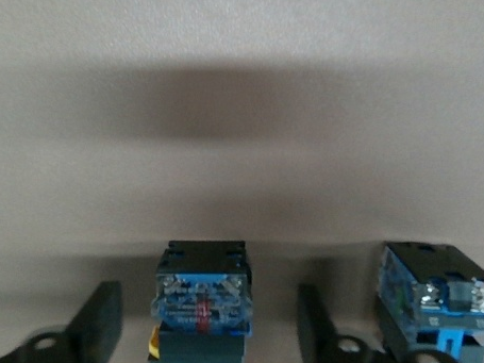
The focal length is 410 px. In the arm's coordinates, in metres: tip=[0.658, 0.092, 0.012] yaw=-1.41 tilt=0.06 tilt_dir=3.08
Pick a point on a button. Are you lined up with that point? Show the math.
Button: at (203, 306)
Spot straight below the gripper: (211, 302)
Offset right in the image: about -0.002 m
Offset up in the image: about 0.008 m
Image right, in the arm's axes = (cos(yaw), sin(yaw)) = (cos(-1.41), sin(-1.41)) = (0.160, -0.987)
Image up, in the arm's axes = (-sin(yaw), cos(yaw)) = (0.987, 0.160)
Move = offset right * image right + offset up * image up = -0.002 * (0.160, -0.987) + 0.008 * (0.987, 0.160) = (0.008, 0.003) m
Goal = tip + move = (0.658, 0.092) + (0.008, 0.003) = (0.666, 0.095) m
Length of the move = sqrt(0.008^2 + 0.003^2) = 0.009 m
Lined up (within 0.02 m)? 0.009 < 0.02, so yes
